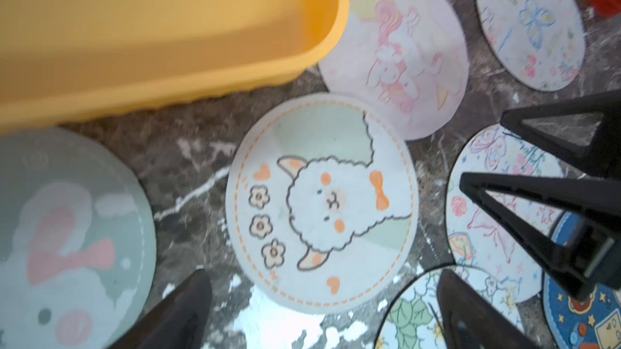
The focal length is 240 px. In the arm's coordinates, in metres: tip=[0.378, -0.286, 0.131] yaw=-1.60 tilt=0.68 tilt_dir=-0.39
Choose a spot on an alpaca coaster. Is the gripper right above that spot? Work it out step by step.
Alpaca coaster: pixel (321, 201)
Spot straight below the gripper: (286, 229)
Offset right in the picture ≈ 0.031 m
Offset up in the picture ≈ 0.022 m
Picture right, in the arm's axes = (cos(yaw), sin(yaw)) = (cos(-1.60), sin(-1.60)) = (-0.029, -1.000)
Picture up, in the arm's axes = (-sin(yaw), cos(yaw)) = (1.000, -0.029)
Move = offset right × picture right + offset up × picture up = 0.031 × (-0.029, -1.000) + 0.022 × (1.000, -0.029) = (0.021, -0.032) m
Target = tip + move = (0.378, -0.286) + (0.021, -0.032) = (0.399, -0.318) m
Length of the move = √(0.021² + (-0.032)²) = 0.038 m
Lined up (within 0.02 m)? 0.038 ≥ 0.02, so no
